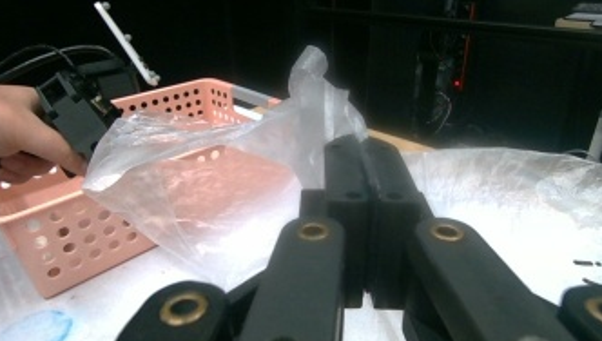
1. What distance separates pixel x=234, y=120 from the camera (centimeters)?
Somewhere near 53.3 centimeters.
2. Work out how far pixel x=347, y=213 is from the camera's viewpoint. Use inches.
3.2 inches.
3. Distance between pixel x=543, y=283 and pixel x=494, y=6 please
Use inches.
About 74.3 inches apart.
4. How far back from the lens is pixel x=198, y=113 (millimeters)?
It's 575 millimeters away.
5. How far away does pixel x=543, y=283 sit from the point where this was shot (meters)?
Depth: 0.283 meters.
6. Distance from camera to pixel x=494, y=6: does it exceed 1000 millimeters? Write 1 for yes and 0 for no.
1
